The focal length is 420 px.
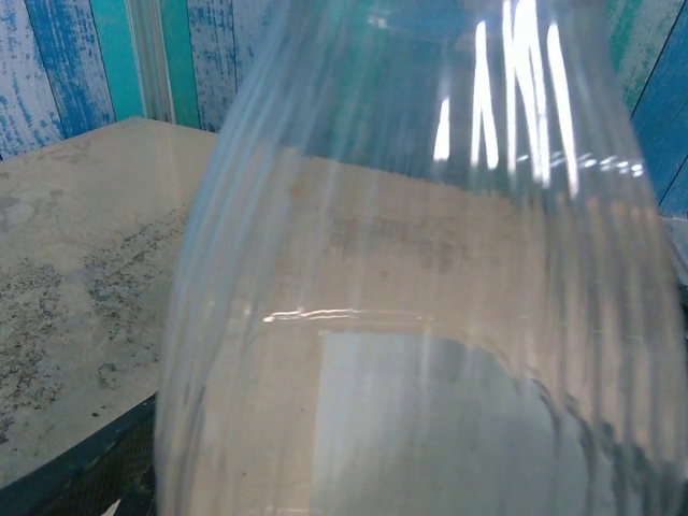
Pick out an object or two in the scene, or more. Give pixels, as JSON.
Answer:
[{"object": "nearly plain clear bottle", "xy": [430, 270]}]

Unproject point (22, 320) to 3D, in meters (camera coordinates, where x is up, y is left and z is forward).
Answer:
(-0.045, 0.234, 0.300)

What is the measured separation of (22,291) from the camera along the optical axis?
12.79 inches

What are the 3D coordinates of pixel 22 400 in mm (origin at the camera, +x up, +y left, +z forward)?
(-85, 194, 249)

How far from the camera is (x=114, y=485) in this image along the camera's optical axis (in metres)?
0.067

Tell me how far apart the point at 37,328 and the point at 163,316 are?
85 mm

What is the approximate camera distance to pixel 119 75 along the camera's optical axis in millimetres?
661

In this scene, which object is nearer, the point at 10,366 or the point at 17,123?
the point at 10,366

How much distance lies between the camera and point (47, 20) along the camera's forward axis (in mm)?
537

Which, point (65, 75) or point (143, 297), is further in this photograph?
point (65, 75)

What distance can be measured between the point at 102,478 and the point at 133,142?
0.629 metres

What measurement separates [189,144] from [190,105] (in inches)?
6.41

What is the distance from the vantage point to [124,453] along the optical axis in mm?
69

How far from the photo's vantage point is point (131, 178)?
0.503m

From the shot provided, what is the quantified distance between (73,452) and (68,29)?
0.693 meters

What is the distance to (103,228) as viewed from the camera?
1.342 feet

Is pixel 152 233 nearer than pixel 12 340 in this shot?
No

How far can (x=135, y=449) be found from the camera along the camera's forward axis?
0.073 meters
